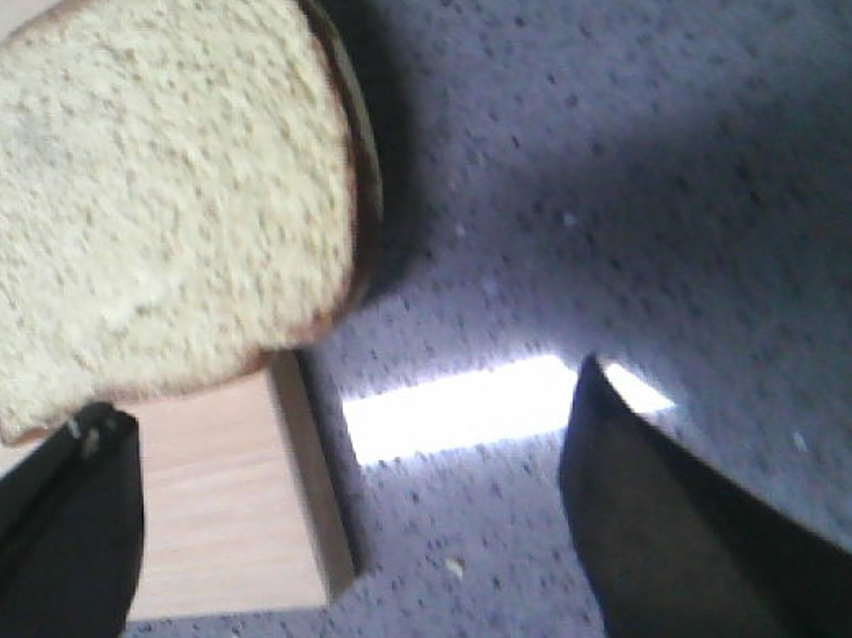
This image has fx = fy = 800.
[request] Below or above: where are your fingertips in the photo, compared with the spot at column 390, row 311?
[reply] Below
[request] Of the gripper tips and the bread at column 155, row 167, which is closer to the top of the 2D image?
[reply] The bread at column 155, row 167
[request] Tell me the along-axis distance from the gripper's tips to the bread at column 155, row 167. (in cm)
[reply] Approx. 11.3 centimeters
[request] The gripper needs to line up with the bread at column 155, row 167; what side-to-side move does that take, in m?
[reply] Left: 0.051 meters
